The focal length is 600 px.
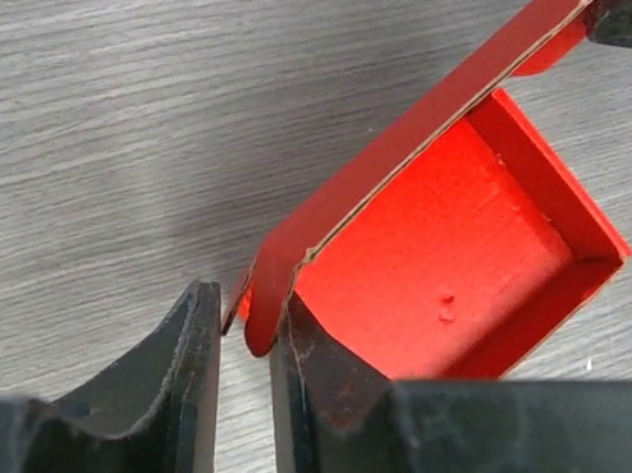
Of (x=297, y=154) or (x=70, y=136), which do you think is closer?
(x=70, y=136)

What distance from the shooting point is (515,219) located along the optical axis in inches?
9.90

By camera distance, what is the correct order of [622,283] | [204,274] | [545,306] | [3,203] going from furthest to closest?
1. [622,283]
2. [545,306]
3. [204,274]
4. [3,203]

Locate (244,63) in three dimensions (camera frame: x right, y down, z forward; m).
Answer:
(-0.027, -0.065, 0.223)

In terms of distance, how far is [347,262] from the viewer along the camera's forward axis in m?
0.231

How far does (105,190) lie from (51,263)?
32mm

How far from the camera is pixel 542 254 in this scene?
25.4 cm

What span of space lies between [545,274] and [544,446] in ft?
0.771

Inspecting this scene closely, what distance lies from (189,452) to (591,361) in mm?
248

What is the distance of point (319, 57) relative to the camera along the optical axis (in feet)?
0.764

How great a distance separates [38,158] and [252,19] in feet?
0.309

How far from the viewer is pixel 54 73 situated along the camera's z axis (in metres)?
0.199

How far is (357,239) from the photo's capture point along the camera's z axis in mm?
232

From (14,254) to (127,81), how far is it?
73mm

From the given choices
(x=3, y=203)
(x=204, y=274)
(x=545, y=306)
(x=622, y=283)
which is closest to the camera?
(x=3, y=203)

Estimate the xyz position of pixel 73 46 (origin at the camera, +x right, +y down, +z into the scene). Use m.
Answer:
(-0.085, -0.067, 0.201)

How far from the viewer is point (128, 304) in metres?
0.209

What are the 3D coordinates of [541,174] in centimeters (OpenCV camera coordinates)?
(8.7, -2.4, 24.1)

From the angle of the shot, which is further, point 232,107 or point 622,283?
point 622,283

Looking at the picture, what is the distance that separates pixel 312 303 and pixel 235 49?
0.328 ft

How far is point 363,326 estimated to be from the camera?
233 mm

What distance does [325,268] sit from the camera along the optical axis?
0.229 meters

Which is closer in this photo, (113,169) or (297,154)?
(113,169)
